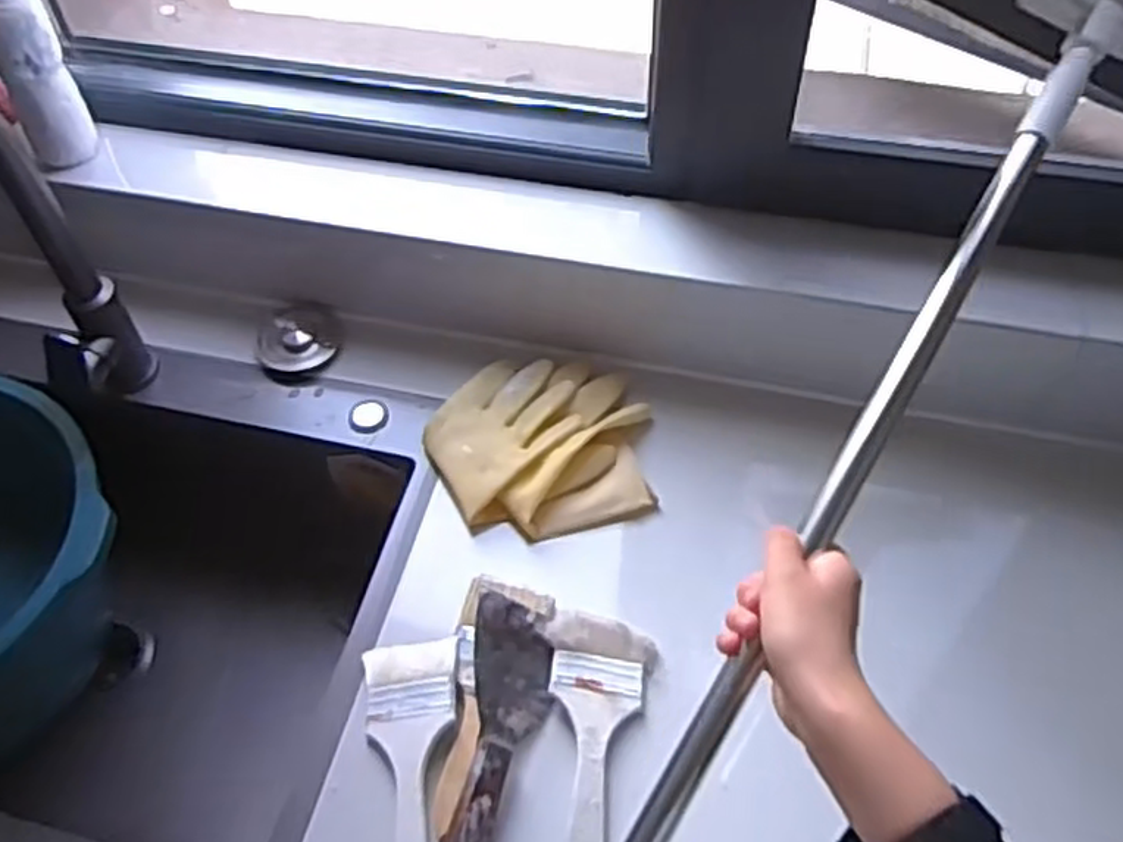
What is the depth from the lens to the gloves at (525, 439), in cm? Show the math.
Edges: (426, 427), (649, 427)
Real size across the line of sight ~ 20.0 cm
Size in pixels = 649 - 426 = 223 px
Focal length ~ 970 px
Distance from the camera = focal length * real size / size in pixels = 970 * 20.0 / 223 = 87.0 cm
